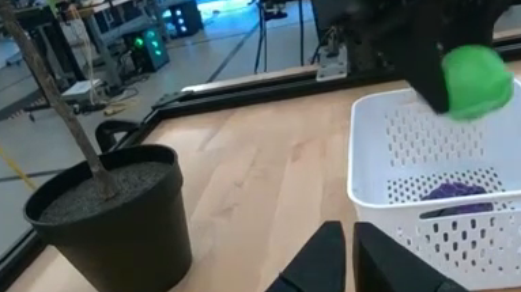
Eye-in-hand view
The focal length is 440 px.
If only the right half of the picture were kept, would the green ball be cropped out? No
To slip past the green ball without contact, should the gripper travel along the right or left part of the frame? Left
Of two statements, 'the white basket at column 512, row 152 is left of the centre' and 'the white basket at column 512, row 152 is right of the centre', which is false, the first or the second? The first
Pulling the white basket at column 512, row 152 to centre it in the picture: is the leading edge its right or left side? Left
